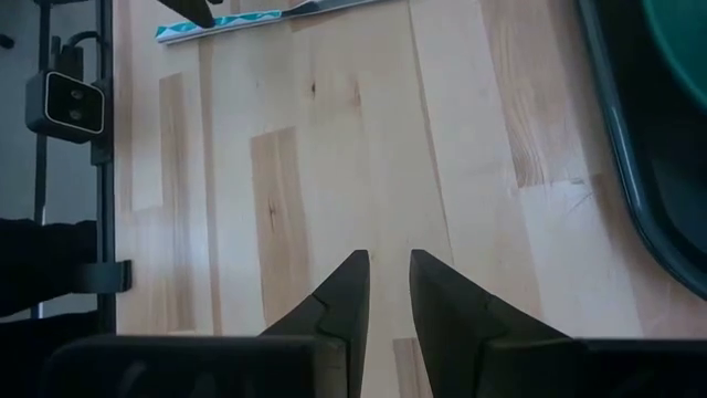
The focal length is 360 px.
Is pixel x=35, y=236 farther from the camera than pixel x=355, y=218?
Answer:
yep
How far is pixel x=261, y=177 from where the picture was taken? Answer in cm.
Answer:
26.6 centimeters
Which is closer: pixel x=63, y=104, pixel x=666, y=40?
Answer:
pixel x=666, y=40
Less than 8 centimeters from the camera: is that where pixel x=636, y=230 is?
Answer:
nope
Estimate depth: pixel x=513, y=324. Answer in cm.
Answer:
6.2 centimeters
